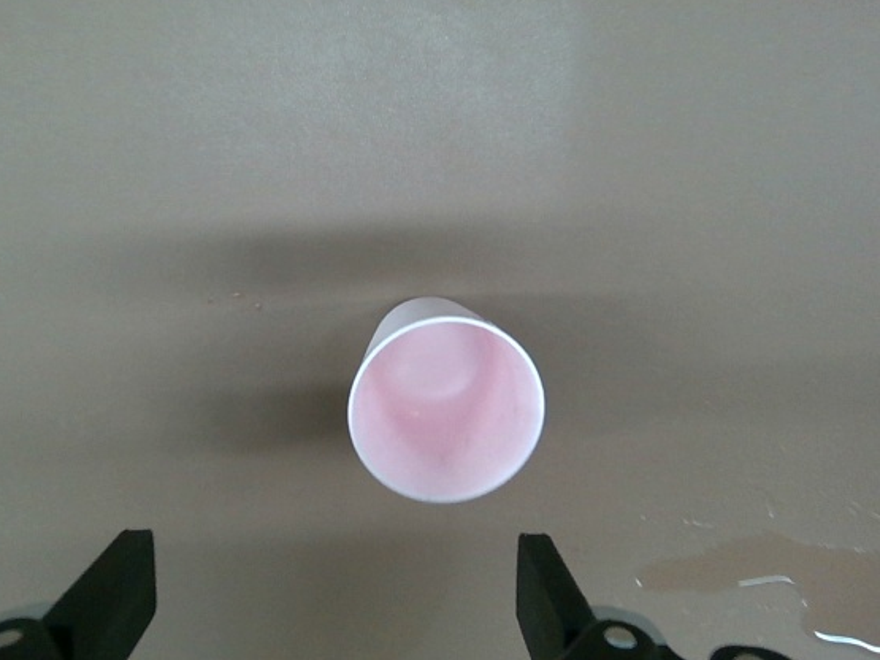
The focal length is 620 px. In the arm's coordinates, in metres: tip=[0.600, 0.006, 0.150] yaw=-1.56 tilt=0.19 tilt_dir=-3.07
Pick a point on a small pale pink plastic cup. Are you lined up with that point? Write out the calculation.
Small pale pink plastic cup: at (447, 395)
Going straight down, the gripper lands at: (349, 407)
Gap right in the picture ≈ 0.049 m
Gap up in the picture ≈ -0.023 m
Picture right, in the arm's axes = (cos(yaw), sin(yaw)) = (cos(-1.56), sin(-1.56)) = (0.011, -1.000)
Picture up, in the arm's axes = (-sin(yaw), cos(yaw)) = (1.000, 0.011)
Move = gap right · picture right + gap up · picture up = 0.049 · (0.011, -1.000) + (-0.023) · (1.000, 0.011) = (-0.022, -0.049) m
Goal = tip + move = (0.600, 0.006) + (-0.022, -0.049) = (0.578, -0.043) m
Length of the move = √((-0.022)² + (-0.049)²) = 0.054 m
Lined up (within 0.02 m)? 0.054 ≥ 0.02, so no
